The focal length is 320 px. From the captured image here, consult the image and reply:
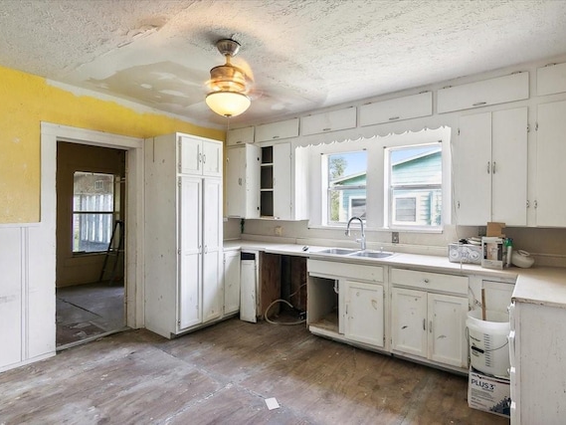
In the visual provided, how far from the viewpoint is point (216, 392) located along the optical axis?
2.38 m

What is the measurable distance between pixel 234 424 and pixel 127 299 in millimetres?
2245

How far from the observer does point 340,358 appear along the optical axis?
290 cm

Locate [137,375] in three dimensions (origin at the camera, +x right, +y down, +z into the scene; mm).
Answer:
(-1161, 1309, 2634)

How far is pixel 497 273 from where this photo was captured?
235 centimetres

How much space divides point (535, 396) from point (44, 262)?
373 cm

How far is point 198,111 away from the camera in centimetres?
400

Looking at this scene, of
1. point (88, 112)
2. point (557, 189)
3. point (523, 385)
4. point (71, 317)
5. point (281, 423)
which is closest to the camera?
point (523, 385)

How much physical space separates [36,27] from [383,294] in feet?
10.6

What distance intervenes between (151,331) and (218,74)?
2763mm

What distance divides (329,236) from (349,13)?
2503 mm

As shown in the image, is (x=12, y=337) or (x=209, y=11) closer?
(x=209, y=11)

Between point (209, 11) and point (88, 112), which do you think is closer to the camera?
point (209, 11)

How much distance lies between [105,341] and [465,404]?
322 centimetres

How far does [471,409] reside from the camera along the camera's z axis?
83.9 inches

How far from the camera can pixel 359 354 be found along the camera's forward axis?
2962 millimetres

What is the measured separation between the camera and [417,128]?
3.13 m

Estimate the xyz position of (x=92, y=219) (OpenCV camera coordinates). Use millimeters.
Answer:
(-3466, 128, 6002)

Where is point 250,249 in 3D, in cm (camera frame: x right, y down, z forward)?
(-39, 45, 393)

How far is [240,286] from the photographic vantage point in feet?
13.1

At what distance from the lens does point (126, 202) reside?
12.1 ft

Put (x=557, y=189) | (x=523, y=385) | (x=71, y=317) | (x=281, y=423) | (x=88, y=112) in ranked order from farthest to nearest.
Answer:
(x=71, y=317)
(x=88, y=112)
(x=557, y=189)
(x=281, y=423)
(x=523, y=385)

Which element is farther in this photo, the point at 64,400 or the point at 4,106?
the point at 4,106
